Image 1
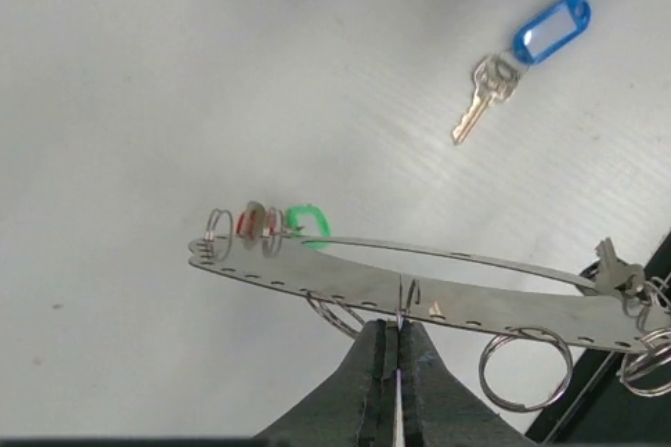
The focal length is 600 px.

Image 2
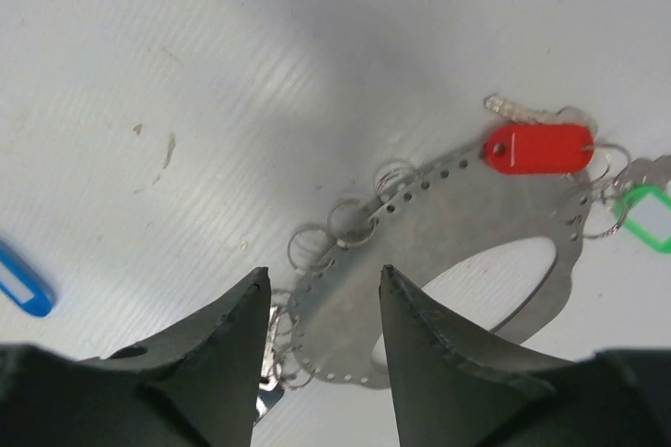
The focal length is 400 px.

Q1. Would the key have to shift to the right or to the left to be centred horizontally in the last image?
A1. Left

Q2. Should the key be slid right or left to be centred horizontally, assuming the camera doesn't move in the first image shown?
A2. Left

